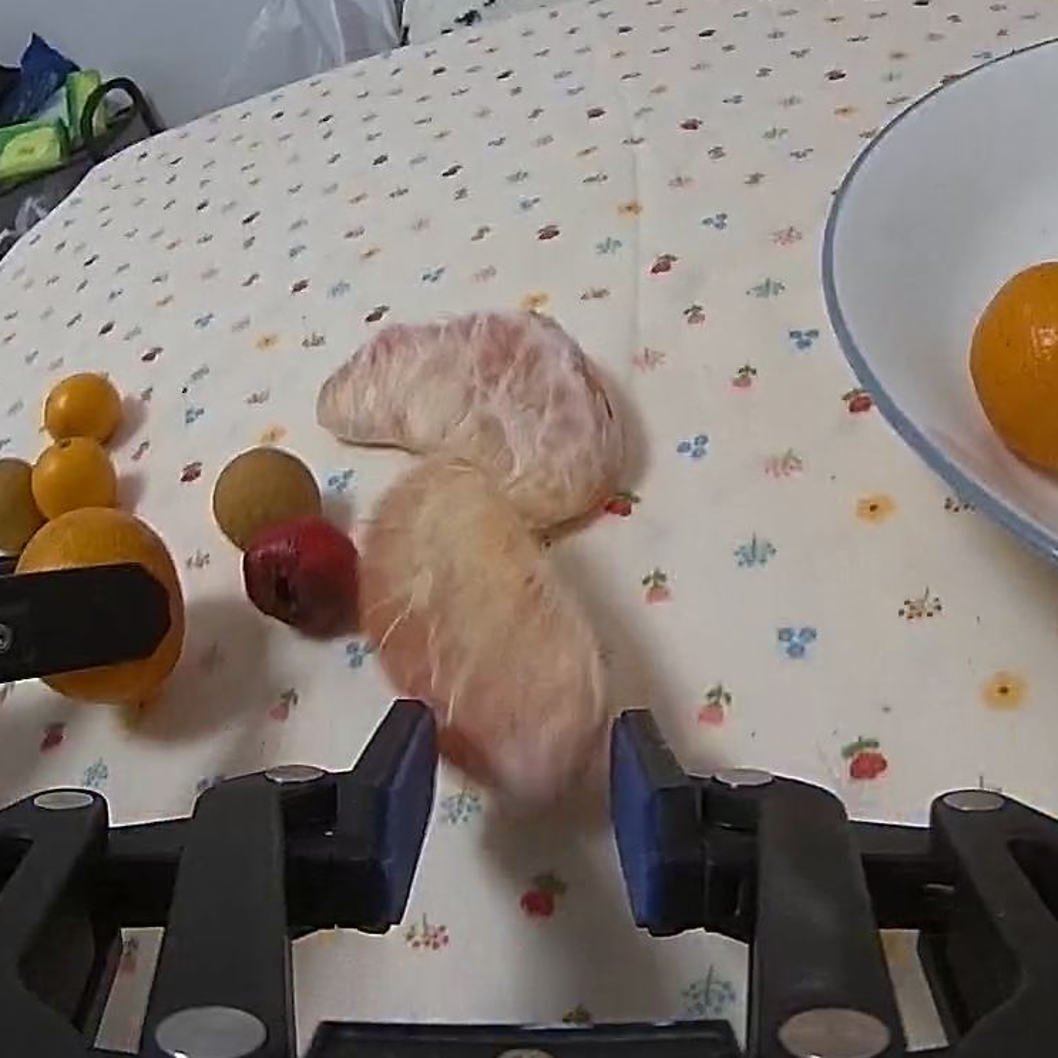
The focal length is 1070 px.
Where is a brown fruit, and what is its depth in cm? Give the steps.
Pixel: (264, 493)
Edge pixels: (214, 513), (311, 472)
Size in pixels = √((311 - 214)² + (513 - 472)²) = 105 px
True size ≈ 2.5 cm
Depth = focal length × true size / size in pixels = 1070 × 2.5 / 105 = 25.5 cm
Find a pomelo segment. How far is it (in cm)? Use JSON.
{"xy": [496, 647], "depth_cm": 15.6}
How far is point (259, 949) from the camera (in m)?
0.066
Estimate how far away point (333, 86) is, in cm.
51.0
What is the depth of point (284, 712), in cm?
21.3
